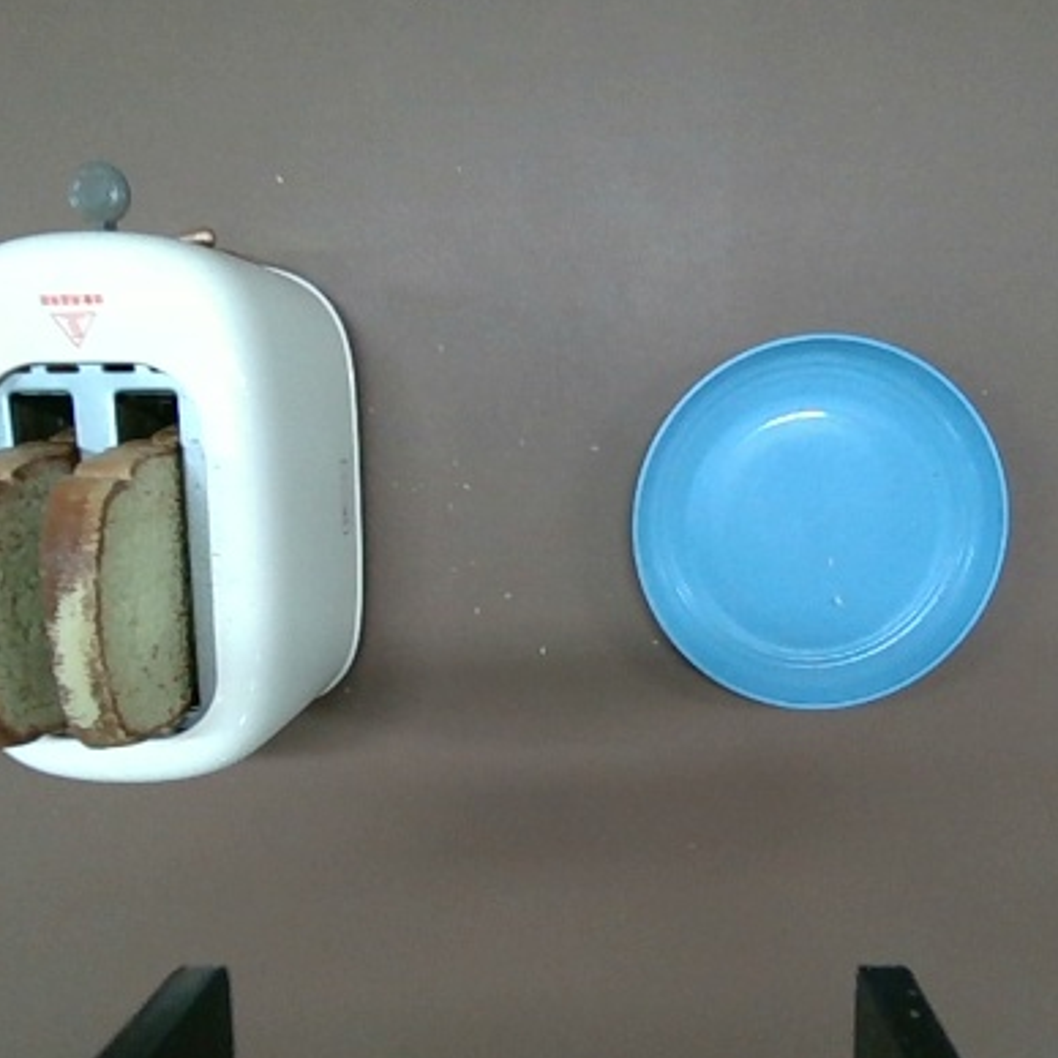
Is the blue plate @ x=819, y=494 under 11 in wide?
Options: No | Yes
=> Yes
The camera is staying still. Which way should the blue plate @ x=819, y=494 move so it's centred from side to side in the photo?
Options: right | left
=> left
